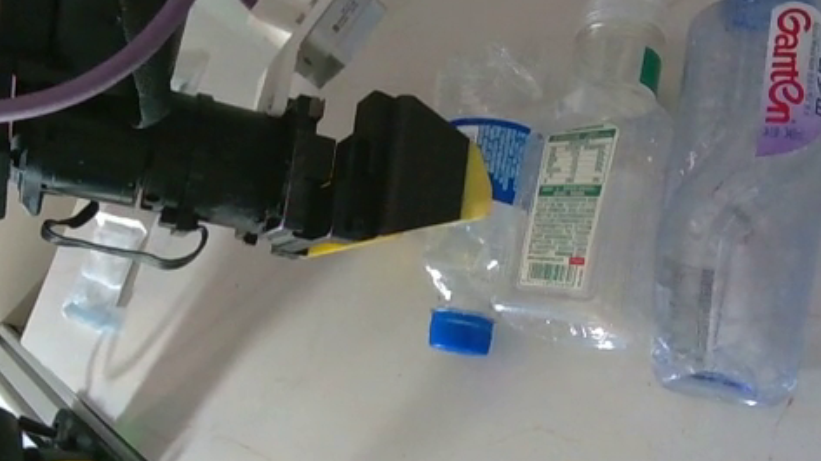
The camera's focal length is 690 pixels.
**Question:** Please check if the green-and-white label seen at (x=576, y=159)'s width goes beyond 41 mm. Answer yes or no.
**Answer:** No

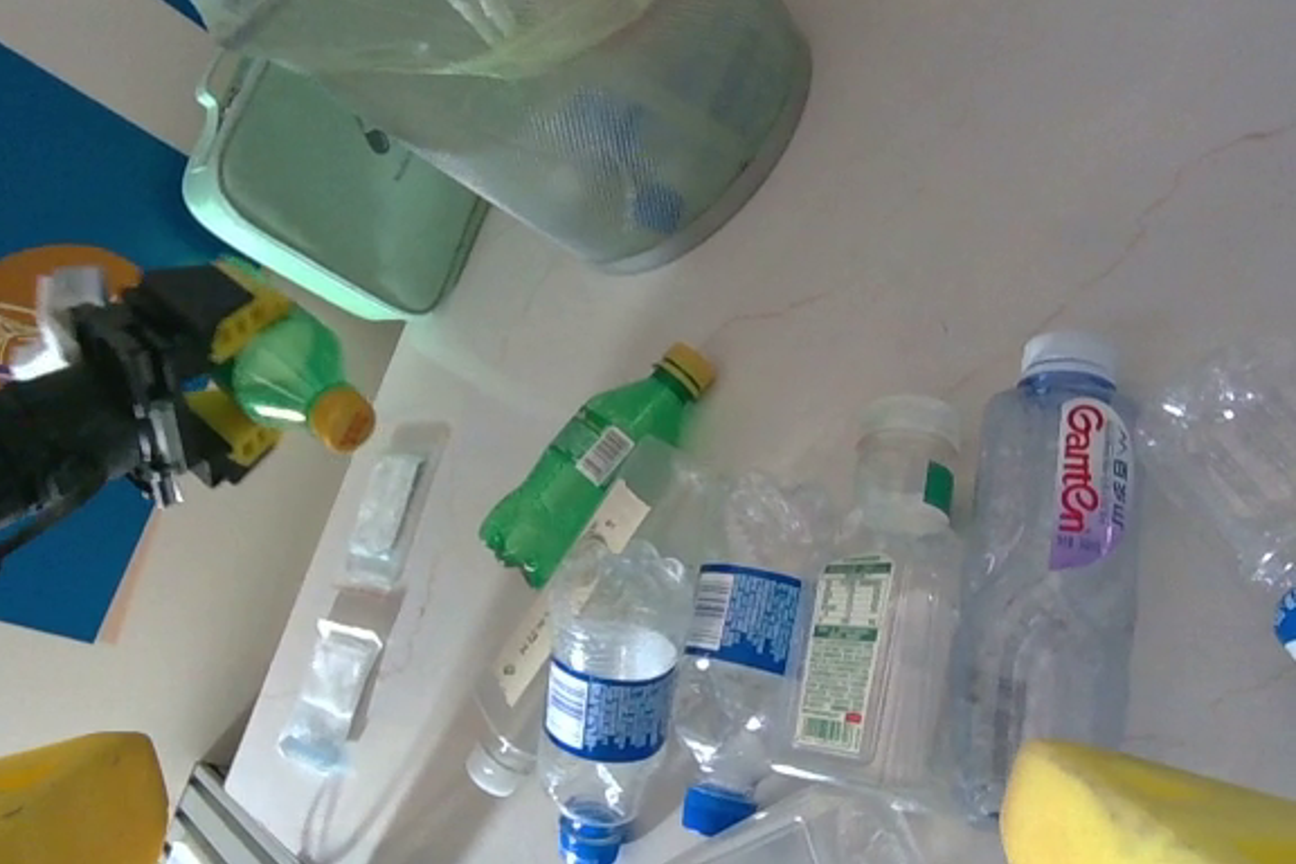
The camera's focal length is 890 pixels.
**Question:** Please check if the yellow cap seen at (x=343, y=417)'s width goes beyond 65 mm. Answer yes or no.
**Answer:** No

